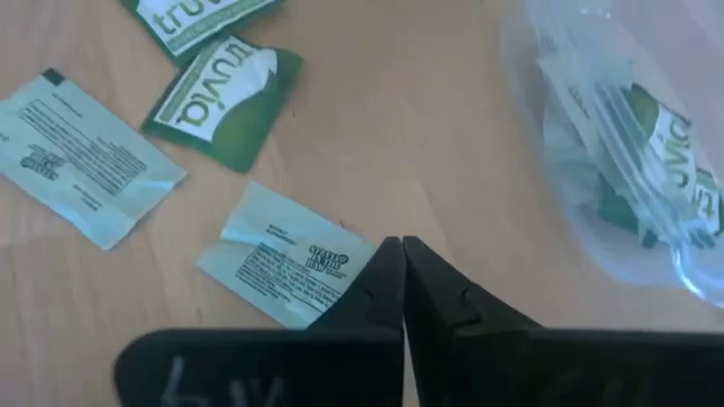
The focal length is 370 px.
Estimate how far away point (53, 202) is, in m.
0.113
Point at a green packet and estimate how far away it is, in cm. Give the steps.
Location: (217, 109)
Edge pixels: (181, 73), (275, 120)
Span in the image = √((275 - 181)² + (120 - 73)²) = 105 px
True span ≈ 3.9 cm
Depth = focal length × true span / span in the image = 370 × 3.9 / 105 = 13.7 cm
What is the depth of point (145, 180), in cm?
12.0
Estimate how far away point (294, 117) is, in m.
0.138
